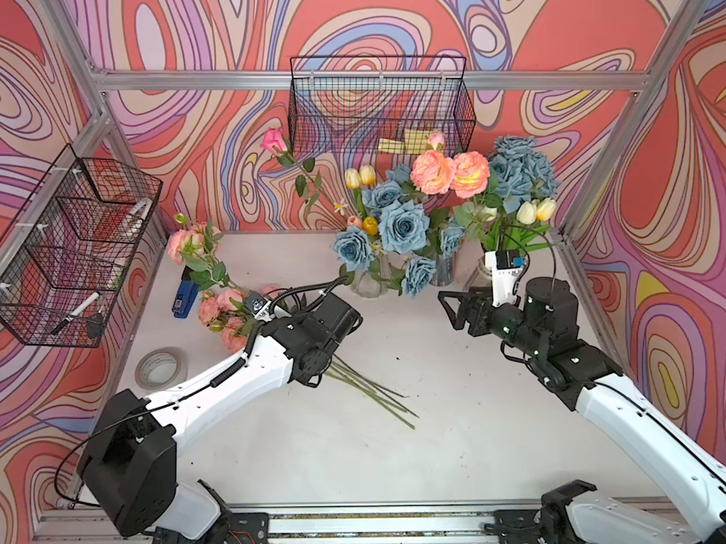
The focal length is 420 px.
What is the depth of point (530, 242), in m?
0.893
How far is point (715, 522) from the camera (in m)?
0.408
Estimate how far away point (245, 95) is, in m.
0.962
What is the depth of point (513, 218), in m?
0.845
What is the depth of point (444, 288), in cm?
110.0
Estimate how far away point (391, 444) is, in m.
0.860
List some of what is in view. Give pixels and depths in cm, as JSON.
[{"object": "magenta rosebud stem", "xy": [274, 141], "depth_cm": 83.6}]
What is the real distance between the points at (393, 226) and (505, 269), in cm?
19.5
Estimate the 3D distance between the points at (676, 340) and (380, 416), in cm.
62.2
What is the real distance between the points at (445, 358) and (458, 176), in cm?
44.6
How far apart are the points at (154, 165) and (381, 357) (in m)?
0.748
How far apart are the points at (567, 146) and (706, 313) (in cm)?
49.6
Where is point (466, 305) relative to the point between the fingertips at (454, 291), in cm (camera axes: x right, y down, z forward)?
-0.6, 1.7, -9.8
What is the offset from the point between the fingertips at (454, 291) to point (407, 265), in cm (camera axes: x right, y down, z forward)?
-9.0, -4.9, -1.4
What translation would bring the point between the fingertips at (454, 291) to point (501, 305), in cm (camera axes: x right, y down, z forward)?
5.1, 1.7, -9.6
